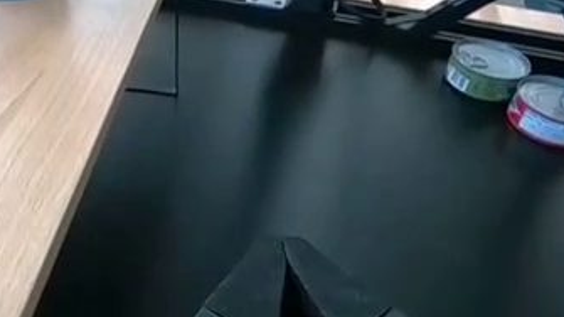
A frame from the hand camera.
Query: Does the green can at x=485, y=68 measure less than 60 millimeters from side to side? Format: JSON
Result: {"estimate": false}
